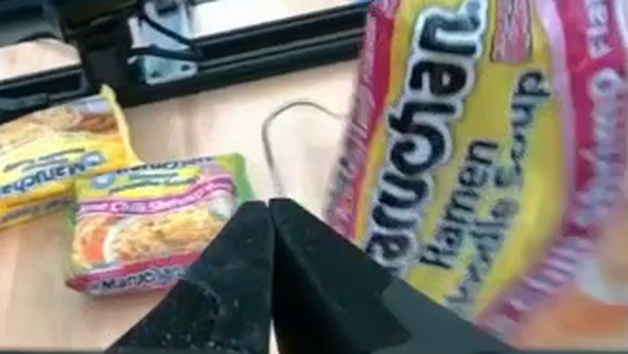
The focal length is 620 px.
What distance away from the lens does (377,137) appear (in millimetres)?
144

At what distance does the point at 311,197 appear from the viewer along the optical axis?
0.467m

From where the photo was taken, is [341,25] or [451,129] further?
[341,25]

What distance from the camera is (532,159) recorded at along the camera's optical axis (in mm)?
142

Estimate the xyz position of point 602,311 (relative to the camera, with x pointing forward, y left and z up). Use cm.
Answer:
(16.7, -6.9, -3.2)

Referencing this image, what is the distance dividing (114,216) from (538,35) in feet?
1.127

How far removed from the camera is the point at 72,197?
45.5 cm

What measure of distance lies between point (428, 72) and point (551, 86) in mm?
24

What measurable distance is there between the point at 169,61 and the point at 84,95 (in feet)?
0.293

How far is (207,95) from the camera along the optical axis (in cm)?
57.1

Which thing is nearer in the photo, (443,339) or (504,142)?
(443,339)

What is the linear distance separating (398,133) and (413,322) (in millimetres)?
79

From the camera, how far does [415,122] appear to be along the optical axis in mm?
139

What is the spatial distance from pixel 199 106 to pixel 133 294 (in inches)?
8.34

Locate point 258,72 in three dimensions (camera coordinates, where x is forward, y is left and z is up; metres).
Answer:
(0.579, 0.055, 0.100)

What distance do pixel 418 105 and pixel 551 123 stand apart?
27 millimetres

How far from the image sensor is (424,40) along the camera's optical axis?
0.130m

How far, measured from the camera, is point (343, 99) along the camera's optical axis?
21.79 inches

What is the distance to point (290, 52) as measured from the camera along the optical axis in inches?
23.07

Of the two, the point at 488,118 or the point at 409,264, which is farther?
the point at 409,264

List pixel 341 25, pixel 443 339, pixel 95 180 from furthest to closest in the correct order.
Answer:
pixel 341 25
pixel 95 180
pixel 443 339

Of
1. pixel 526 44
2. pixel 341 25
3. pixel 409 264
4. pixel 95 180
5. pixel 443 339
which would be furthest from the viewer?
pixel 341 25

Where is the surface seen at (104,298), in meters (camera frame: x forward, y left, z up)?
(0.405, 0.143, -0.083)
